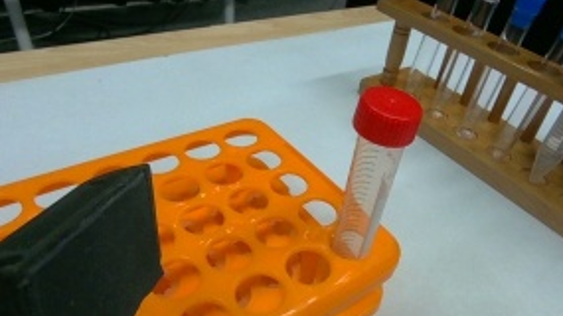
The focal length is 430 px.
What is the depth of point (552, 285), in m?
0.244
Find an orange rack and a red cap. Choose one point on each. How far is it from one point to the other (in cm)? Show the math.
Orange rack: pixel (257, 297), depth ≈ 16.3 cm
Red cap: pixel (390, 111), depth ≈ 13.4 cm
Gap in the image plane ≈ 8.1 cm
Depth gap = 16.3 - 13.4 = 2.9 cm
Straight-line distance = sqrt(gap in the image plane^2 + depth gap^2) = sqrt(8.1^2 + 2.9^2) = 8.6 cm
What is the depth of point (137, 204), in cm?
7.9
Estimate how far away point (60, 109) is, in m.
0.310
